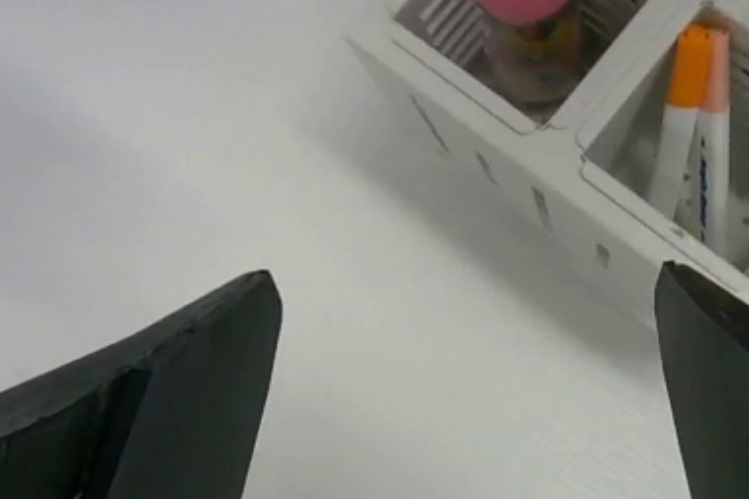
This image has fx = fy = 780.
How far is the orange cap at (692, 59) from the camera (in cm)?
27.9
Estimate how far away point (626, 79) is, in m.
0.27
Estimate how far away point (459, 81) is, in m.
0.28
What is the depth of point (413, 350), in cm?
38.7
